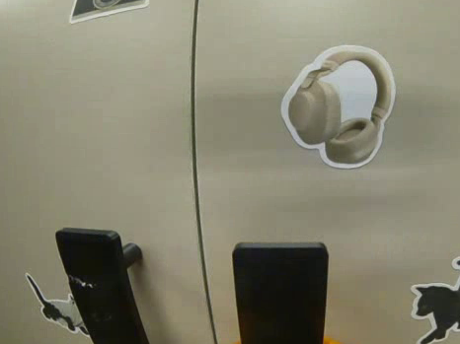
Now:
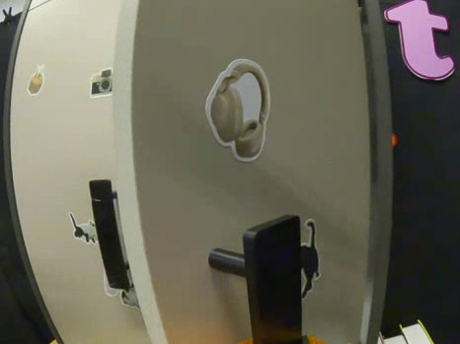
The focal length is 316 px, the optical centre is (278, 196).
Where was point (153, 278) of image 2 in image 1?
moved
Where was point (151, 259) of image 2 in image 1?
moved
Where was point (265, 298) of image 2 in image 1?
on the gripper
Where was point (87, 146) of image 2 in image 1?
[53, 131]
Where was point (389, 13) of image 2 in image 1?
out of view
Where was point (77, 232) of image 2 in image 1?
[49, 313]
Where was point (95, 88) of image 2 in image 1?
out of view
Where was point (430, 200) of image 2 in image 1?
out of view
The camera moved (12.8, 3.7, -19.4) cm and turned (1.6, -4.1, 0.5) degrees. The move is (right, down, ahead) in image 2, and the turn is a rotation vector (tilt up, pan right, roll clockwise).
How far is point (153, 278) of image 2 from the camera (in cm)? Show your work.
Match in image 1: it moved, so can't triangulate
Depth ≈ 12.4 cm
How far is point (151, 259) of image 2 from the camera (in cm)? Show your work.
Match in image 1: it moved, so can't triangulate
Depth ≈ 12.3 cm
